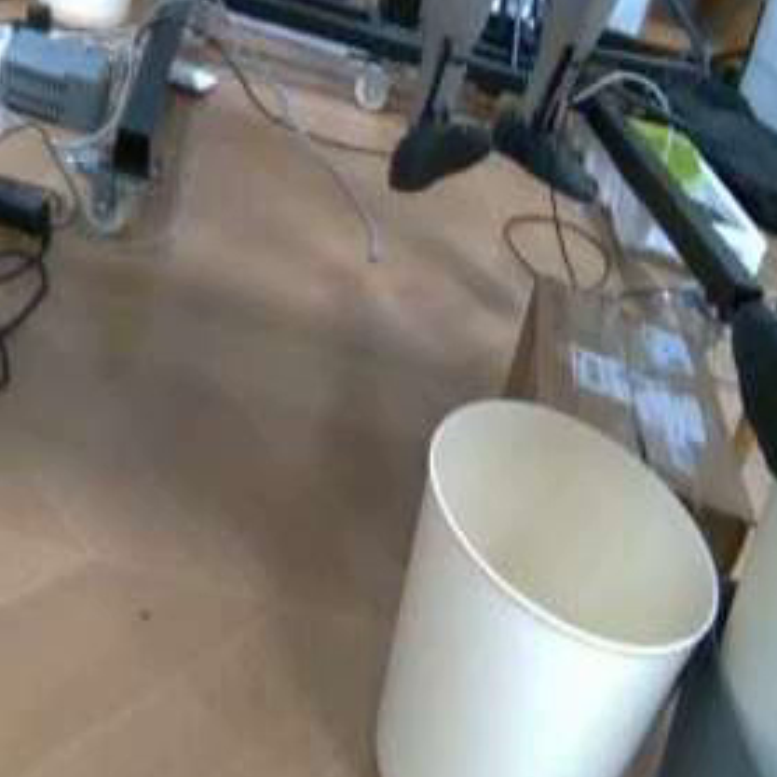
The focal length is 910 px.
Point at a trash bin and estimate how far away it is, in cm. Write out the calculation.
Pixel: (565, 672)
Endpoints: (398, 629), (672, 682)
Apparent size = √((672 - 398)² + (682 - 629)²) = 279 px
Real size ≈ 20.0 cm
Distance from the camera = focal length · real size / apparent size = 910 · 20.0 / 279 = 65.2 cm
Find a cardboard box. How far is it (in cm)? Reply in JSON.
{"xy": [610, 361], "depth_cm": 99.8}
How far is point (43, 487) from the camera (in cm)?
97.5
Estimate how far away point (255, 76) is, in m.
2.014
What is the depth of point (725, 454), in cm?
90.5
